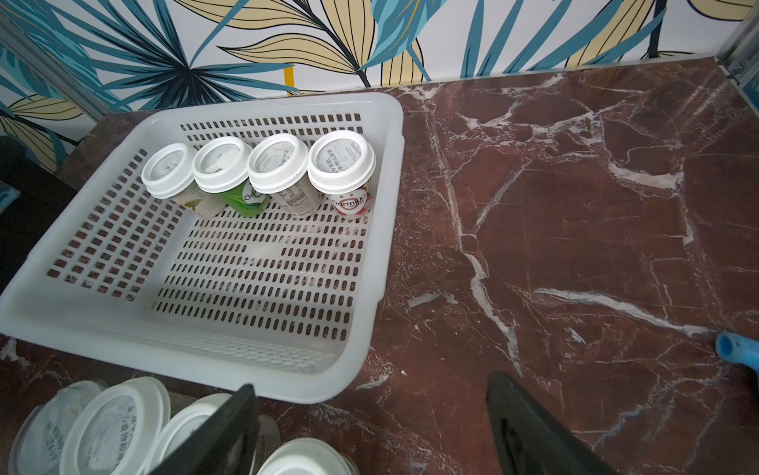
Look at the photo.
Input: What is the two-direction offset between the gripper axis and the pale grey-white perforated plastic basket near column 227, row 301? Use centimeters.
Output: Move 17.1cm to the left and 11.7cm down.
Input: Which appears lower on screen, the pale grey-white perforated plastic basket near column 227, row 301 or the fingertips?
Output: The fingertips are lower in the shot.
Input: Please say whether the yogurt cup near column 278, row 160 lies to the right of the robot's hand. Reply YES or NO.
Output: NO
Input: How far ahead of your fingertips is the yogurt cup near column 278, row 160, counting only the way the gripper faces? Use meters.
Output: Roughly 0.244m ahead of the tips.
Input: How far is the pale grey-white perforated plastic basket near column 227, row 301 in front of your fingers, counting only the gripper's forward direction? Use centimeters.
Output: Around 18.2cm forward.
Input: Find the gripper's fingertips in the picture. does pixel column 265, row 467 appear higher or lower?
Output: Pixel column 265, row 467 is lower in the picture.
